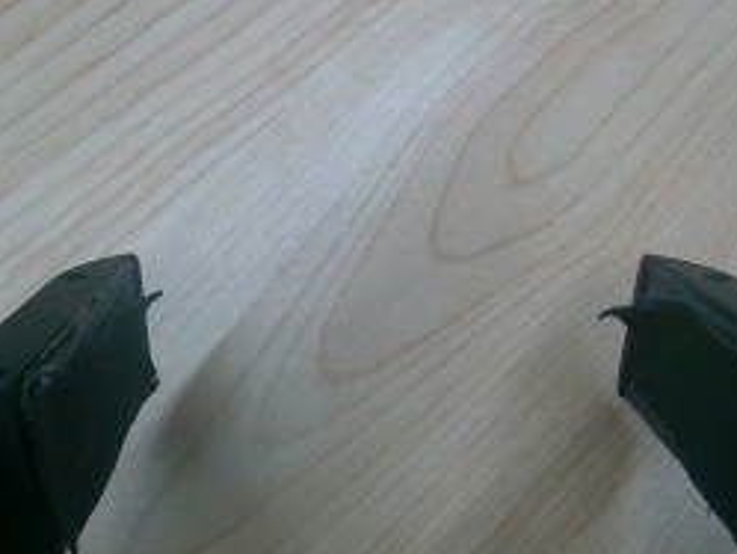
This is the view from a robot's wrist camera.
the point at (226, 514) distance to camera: 0.107 m
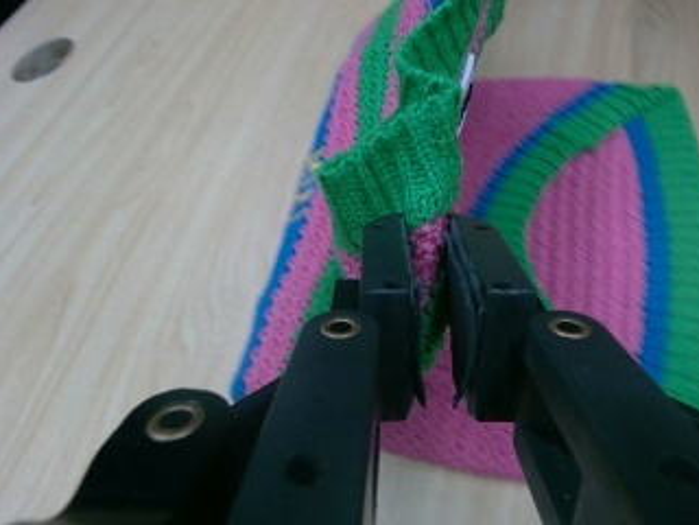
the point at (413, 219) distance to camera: 0.107 m
